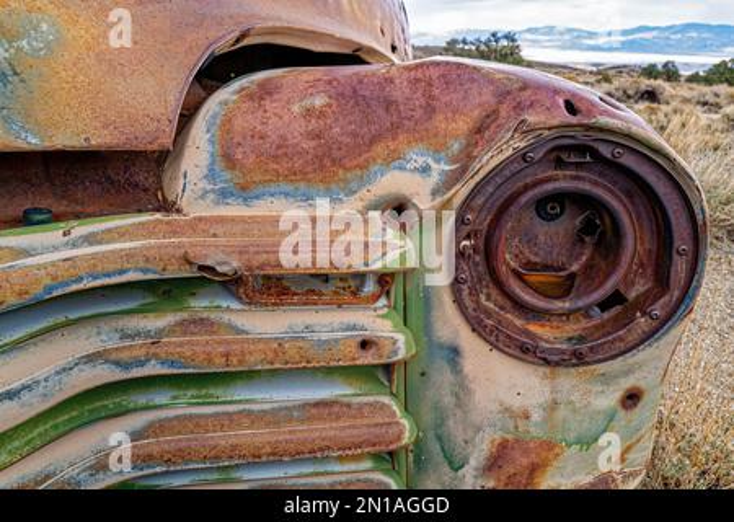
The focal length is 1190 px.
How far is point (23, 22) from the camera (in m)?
0.973
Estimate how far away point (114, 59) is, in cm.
100.2
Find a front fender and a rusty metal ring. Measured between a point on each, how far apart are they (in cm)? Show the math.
Front fender: at (444, 168), depth ≈ 105.9 cm
Rusty metal ring: at (548, 245), depth ≈ 109.9 cm
Gap in the image plane ≈ 12.0 cm
Depth gap = 109.9 - 105.9 = 4.0 cm
Distance = √(gap in the image plane² + depth gap²) = √(12.0² + 4.0²) = 12.6 cm
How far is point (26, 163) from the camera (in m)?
1.051
